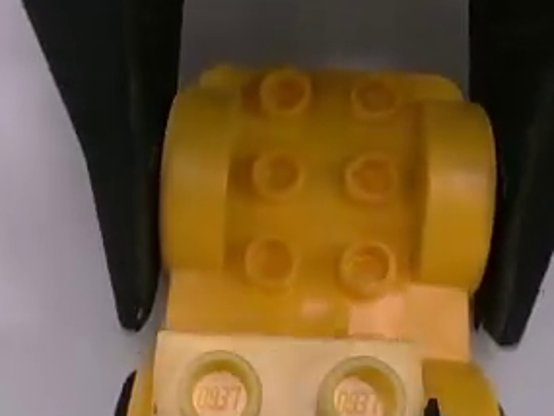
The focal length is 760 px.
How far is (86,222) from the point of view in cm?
15.4

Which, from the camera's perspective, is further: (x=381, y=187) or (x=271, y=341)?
(x=381, y=187)

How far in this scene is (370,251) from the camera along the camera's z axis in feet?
0.419

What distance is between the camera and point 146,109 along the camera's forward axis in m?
0.119

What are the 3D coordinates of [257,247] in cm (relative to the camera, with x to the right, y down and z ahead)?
(-0.3, 0.7, 12.7)

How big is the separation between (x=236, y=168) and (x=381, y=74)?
0.030 m

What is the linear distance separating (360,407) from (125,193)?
52 mm

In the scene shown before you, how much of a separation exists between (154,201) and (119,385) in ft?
0.128

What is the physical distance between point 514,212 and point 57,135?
0.311 feet

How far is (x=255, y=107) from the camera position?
0.132 m

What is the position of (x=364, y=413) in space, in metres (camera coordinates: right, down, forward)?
(0.011, 0.025, 0.093)

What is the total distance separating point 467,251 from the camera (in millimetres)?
126

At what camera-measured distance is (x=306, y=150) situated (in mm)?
131

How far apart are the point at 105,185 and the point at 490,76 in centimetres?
7.4

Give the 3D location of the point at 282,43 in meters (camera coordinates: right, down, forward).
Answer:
(0.001, -0.037, 0.170)

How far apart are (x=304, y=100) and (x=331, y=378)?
0.054 m

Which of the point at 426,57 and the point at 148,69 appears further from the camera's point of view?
the point at 426,57

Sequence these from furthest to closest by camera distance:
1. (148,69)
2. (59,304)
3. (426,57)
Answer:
(426,57) > (59,304) > (148,69)

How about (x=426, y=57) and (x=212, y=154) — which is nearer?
(x=212, y=154)

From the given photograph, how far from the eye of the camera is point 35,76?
167 millimetres

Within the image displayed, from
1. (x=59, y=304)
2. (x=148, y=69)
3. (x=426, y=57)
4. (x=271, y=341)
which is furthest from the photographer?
(x=426, y=57)

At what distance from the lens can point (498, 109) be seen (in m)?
0.137

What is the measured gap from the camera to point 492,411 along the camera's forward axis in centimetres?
11.7
